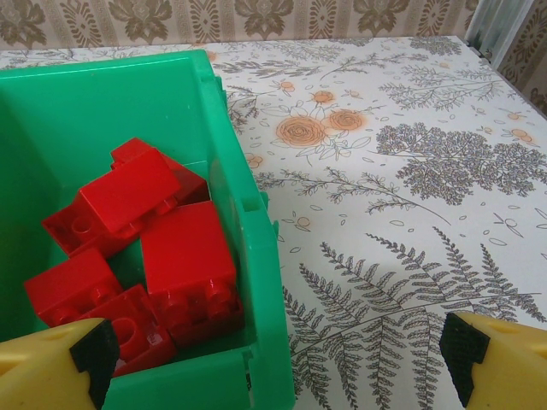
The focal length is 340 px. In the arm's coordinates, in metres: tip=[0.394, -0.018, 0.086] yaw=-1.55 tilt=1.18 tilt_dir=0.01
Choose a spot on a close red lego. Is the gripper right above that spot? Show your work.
Close red lego: at (80, 284)
Going straight down, the gripper lands at: (279, 357)
Gap right in the picture: about -0.085 m
Gap up in the picture: about 0.036 m
Picture right, in the arm's axes = (cos(yaw), sin(yaw)) = (cos(-1.55), sin(-1.55)) = (0.021, -1.000)
Picture up, in the arm's axes = (-sin(yaw), cos(yaw)) = (1.000, 0.021)
Move = gap right * picture right + gap up * picture up = -0.085 * (0.021, -1.000) + 0.036 * (1.000, 0.021) = (0.034, 0.086) m
Target = tip + move = (0.394, -0.018) + (0.034, 0.086) = (0.428, 0.068) m
Length of the move = sqrt(0.034^2 + 0.086^2) = 0.092 m
Lined up (within 0.02 m)? 0.092 >= 0.02, so no
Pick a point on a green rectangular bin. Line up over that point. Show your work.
Green rectangular bin: at (67, 114)
Going straight down, the gripper lands at: (279, 357)
Gap right in the picture: about -0.118 m
Gap up in the picture: about 0.130 m
Picture right, in the arm's axes = (cos(yaw), sin(yaw)) = (cos(-1.55), sin(-1.55)) = (0.021, -1.000)
Picture up, in the arm's axes = (-sin(yaw), cos(yaw)) = (1.000, 0.021)
Move = gap right * picture right + gap up * picture up = -0.118 * (0.021, -1.000) + 0.130 * (1.000, 0.021) = (0.128, 0.121) m
Target = tip + move = (0.394, -0.018) + (0.128, 0.121) = (0.522, 0.103) m
Length of the move = sqrt(0.128^2 + 0.121^2) = 0.176 m
Lined up already (within 0.02 m)? 0.176 >= 0.02, so no
